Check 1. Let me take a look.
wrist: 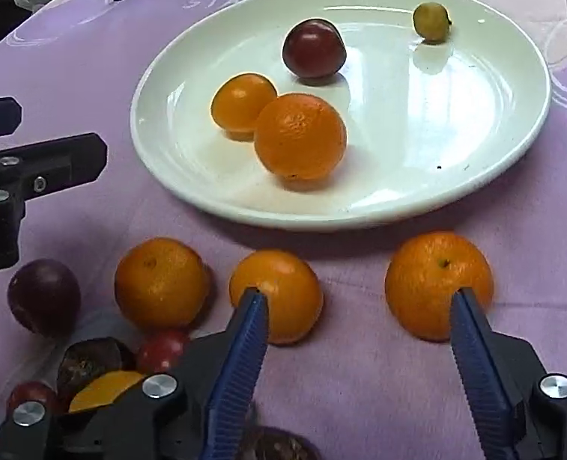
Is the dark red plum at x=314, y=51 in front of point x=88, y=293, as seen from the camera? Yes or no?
no
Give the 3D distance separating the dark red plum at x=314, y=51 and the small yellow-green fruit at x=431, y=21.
9.2 cm
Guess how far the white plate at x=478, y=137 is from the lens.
23.3 cm
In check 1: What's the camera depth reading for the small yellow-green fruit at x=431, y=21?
28.7 cm
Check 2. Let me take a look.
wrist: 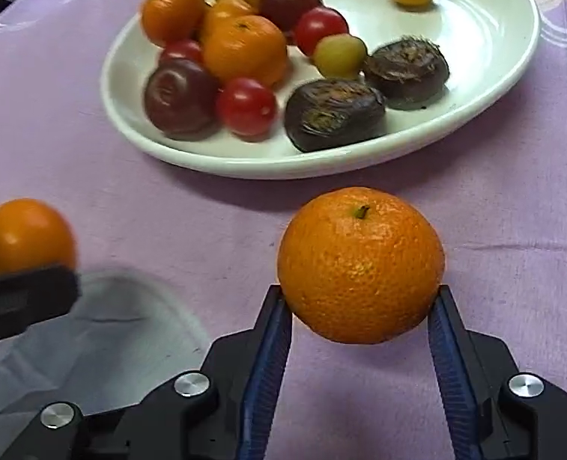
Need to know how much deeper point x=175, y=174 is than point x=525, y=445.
16.5 cm
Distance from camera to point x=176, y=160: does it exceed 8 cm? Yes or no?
yes
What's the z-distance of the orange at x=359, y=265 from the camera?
10.6 cm
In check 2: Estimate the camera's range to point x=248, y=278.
18.8 cm
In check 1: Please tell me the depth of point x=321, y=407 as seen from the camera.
17.5 cm
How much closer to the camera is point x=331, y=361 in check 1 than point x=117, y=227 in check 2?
3.5 cm
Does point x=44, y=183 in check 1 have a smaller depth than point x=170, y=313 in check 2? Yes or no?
yes
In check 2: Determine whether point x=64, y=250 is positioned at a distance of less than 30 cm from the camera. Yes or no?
yes
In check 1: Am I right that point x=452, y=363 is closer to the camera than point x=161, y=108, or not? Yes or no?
yes
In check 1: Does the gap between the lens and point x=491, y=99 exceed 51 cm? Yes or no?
no
